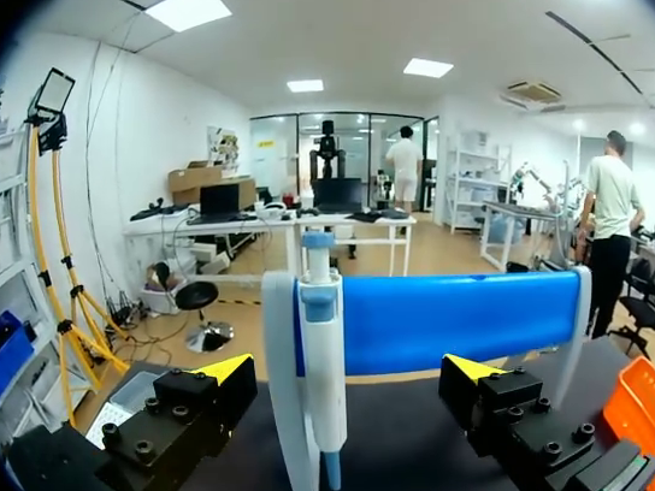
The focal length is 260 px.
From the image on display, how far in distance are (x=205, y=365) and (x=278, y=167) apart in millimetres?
4910

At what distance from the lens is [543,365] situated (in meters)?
0.34

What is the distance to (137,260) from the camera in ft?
6.51

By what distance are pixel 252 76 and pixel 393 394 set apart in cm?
431.5

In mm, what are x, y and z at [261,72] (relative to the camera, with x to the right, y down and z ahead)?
(-1043, -2656, 3177)

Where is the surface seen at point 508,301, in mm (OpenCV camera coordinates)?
(134, 39, 152)

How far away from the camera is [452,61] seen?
238.3cm

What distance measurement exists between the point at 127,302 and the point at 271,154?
14.796 feet

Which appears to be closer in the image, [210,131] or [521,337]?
[521,337]

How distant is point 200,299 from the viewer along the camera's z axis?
1447 mm

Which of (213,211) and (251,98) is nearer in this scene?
(213,211)

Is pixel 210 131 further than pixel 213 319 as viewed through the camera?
Yes

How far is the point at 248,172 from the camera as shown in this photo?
17.881 ft

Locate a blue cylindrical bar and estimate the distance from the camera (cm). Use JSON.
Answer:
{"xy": [455, 318], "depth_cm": 15.6}

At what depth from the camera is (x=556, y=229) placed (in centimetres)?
181.1

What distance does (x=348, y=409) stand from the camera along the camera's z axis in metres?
0.33

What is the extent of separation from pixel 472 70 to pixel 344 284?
12.659 feet

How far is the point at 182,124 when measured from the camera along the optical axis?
2.77 m
